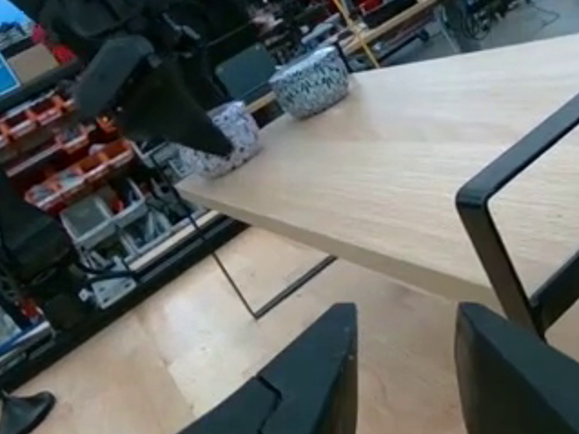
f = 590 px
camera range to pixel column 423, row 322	41.2 centimetres
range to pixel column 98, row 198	230.4 centimetres
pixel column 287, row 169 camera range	36.5 centimetres
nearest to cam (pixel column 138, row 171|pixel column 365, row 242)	pixel column 365, row 242
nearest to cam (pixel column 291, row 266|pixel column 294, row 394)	pixel column 294, row 394
